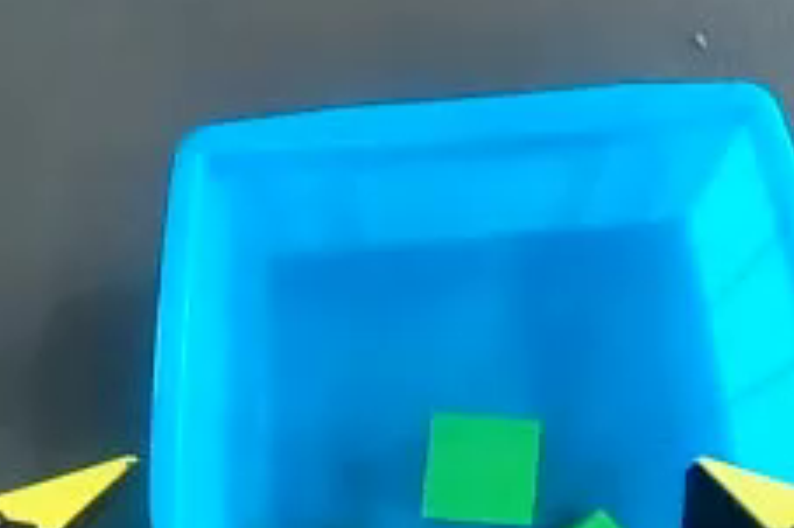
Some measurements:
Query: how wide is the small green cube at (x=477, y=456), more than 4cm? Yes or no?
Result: No
